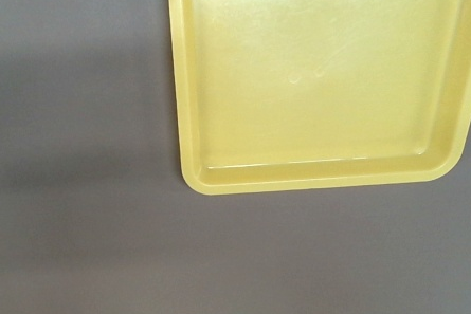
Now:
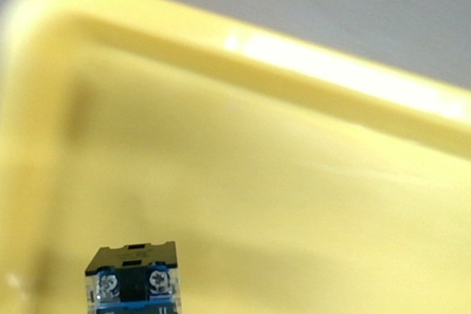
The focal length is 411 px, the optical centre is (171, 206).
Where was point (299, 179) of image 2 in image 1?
[309, 4]
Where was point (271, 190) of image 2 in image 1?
[299, 15]
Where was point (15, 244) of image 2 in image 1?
[192, 91]
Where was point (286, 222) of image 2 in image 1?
[310, 27]
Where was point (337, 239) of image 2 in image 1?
[335, 25]
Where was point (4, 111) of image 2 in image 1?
[177, 25]
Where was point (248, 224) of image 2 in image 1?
[293, 36]
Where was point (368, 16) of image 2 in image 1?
out of view
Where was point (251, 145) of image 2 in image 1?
out of view
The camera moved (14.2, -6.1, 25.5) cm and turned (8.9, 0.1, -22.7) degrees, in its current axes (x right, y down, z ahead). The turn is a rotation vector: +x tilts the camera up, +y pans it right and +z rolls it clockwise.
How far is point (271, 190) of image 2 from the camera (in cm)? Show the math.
Match in image 1: (299, 15)
Lens distortion: small
Without the rotation = (299, 15) rotated by (-8.9, -0.1, 22.7) degrees = (341, 146)
Shift in x = 341 - 271 = 70 px
Pixels from centre = 341 - 171 = 170 px
Depth = (focal length * move right - pixels from centre * move ahead) / shift = (411 * 14.2 - 170 * 25.5) / 70 = (5836.2 - 4335) / 70 = 1501.2 / 70 = 21.4 cm
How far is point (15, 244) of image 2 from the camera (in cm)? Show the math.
Match in image 1: (192, 91)
Lens distortion: small
Without the rotation = (192, 91) rotated by (-8.9, -0.1, 22.7) degrees = (220, 172)
Shift in x = 220 - 15 = 205 px
Pixels from centre = 220 - 171 = 49 px
Depth = (focal length * move right - pixels from centre * move ahead) / shift = (411 * 14.2 - 49 * 25.5) / 205 = (5836.2 - 1249.5) / 205 = 4586.7 / 205 = 22.4 cm
